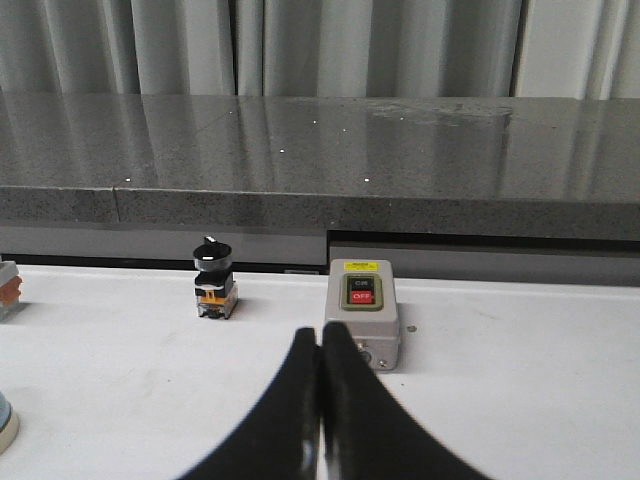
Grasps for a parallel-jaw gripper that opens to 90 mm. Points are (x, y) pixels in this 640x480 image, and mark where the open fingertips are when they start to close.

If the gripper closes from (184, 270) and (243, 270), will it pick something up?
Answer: Yes

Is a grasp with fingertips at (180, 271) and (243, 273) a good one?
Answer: Yes

